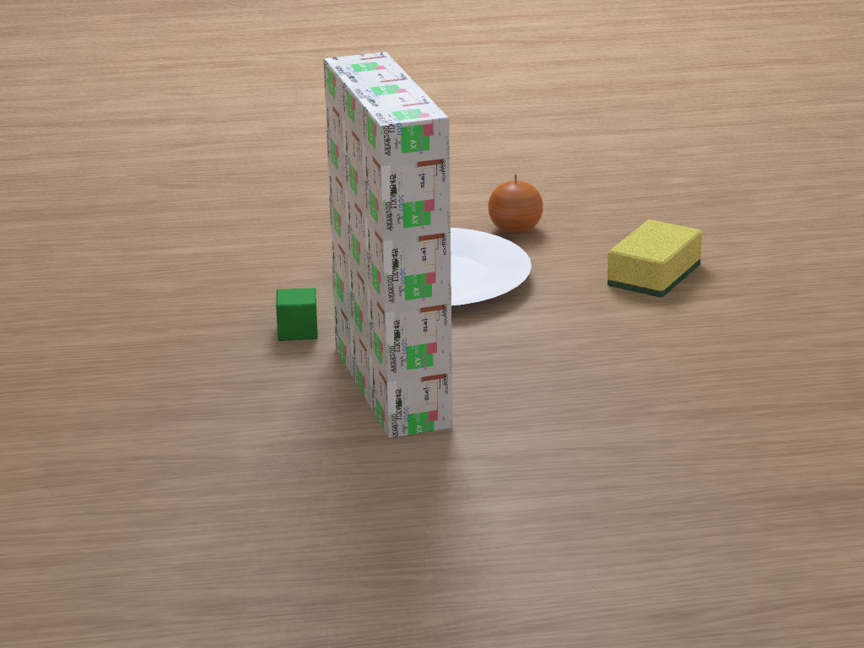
So which is further, the sponge at (x=654, y=258) or the box at (x=391, y=240)? Reply in plain English. -> Measured from the camera, the farther of the sponge at (x=654, y=258) and the box at (x=391, y=240) is the sponge.
which is deeper pixel (x=458, y=238) or pixel (x=407, y=312)
Reply in plain English. -> Depth comparison of pixel (x=458, y=238) and pixel (x=407, y=312): the farther is pixel (x=458, y=238).
Could you work out the distance between the cube at (x=296, y=314) and the sponge at (x=654, y=258)? Reply in plain English. -> The actual distance between the cube at (x=296, y=314) and the sponge at (x=654, y=258) is close to 1.2 feet.
Between the box at (x=391, y=240) and pixel (x=407, y=312), what's the distance? Reply in plain English. -> The estimated distance from pixel (x=407, y=312) to the box at (x=391, y=240) is 0.2 feet.
